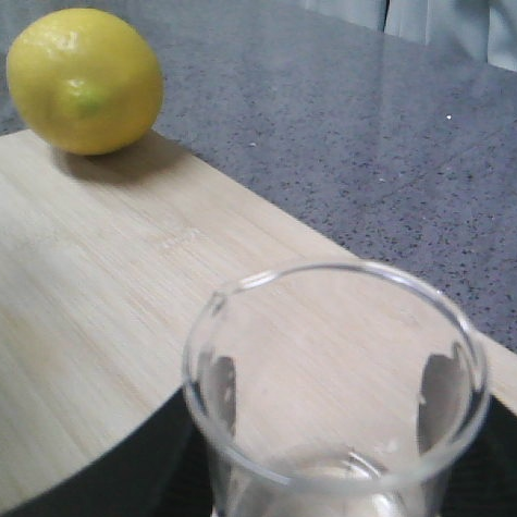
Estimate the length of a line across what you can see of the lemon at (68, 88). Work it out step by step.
Physical span ≈ 6.2 cm
Edge pixels: (20, 113), (150, 48)
Span in the image = sqrt((150 - 20)^2 + (113 - 48)^2) = 145 px
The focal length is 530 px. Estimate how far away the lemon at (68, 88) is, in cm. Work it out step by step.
Distance = focal length * physical span / span in the image = 530 * 6.2 / 145 = 22.7 cm
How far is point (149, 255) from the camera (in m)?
0.207
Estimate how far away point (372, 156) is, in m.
0.328
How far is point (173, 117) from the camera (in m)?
0.352
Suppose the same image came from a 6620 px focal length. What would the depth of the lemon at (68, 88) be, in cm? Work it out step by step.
Distance = focal length * physical span / span in the image = 6620 * 6.2 / 145 = 283.1 cm
